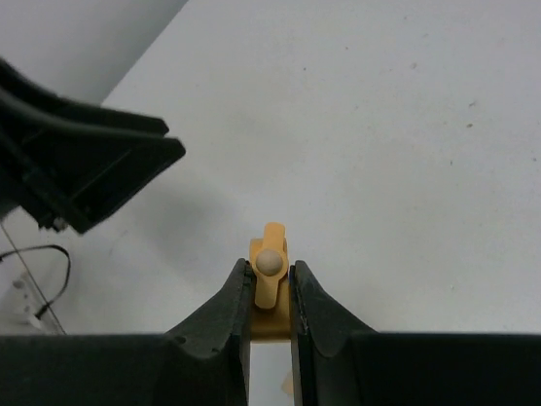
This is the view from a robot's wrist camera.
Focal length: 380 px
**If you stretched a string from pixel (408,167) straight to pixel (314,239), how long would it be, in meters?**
0.125

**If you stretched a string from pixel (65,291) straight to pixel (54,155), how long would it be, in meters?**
0.374

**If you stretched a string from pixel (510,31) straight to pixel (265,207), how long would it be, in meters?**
0.338

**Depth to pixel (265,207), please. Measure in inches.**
17.9

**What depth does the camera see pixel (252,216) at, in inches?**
18.0

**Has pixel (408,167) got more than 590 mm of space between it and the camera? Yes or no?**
No

